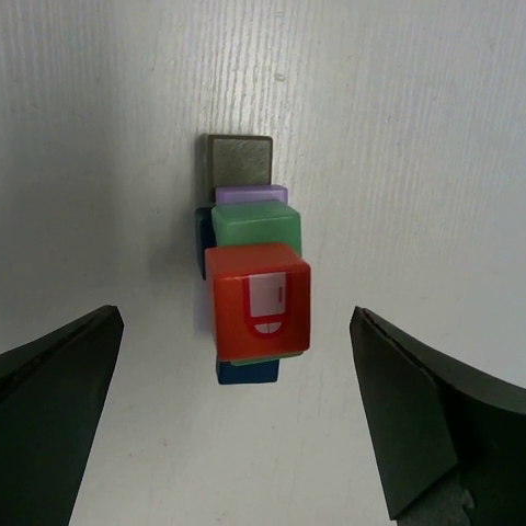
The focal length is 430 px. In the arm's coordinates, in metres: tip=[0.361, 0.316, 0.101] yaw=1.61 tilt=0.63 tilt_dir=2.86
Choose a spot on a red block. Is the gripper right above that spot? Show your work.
Red block: at (259, 284)
Spot straight below the gripper: (235, 317)
Error right in the picture ≈ 0.004 m
Error up in the picture ≈ 0.019 m
Picture right, in the arm's axes = (cos(yaw), sin(yaw)) = (cos(1.61), sin(1.61)) = (-0.039, 0.999)
Picture up, in the arm's axes = (-sin(yaw), cos(yaw)) = (-0.999, -0.039)
Move = error right · picture right + error up · picture up = 0.004 · (-0.039, 0.999) + 0.019 · (-0.999, -0.039) = (-0.019, 0.003) m
Goal = tip + move = (0.361, 0.316) + (-0.019, 0.003) = (0.342, 0.319) m
Length of the move = √((-0.019)² + 0.003²) = 0.019 m
Lined up (within 0.02 m)? 0.019 < 0.02, so yes
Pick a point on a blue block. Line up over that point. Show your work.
Blue block: at (259, 373)
Spot straight below the gripper: (235, 317)
Error right in the picture ≈ 0.019 m
Error up in the picture ≈ -0.048 m
Picture right, in the arm's axes = (cos(yaw), sin(yaw)) = (cos(1.61), sin(1.61)) = (-0.039, 0.999)
Picture up, in the arm's axes = (-sin(yaw), cos(yaw)) = (-0.999, -0.039)
Move = error right · picture right + error up · picture up = 0.019 · (-0.039, 0.999) + (-0.048) · (-0.999, -0.039) = (0.047, 0.021) m
Goal = tip + move = (0.361, 0.316) + (0.047, 0.021) = (0.408, 0.337) m
Length of the move = √(0.047² + 0.021²) = 0.051 m
Lined up before moving (within 0.02 m)? 0.051 ≥ 0.02, so no
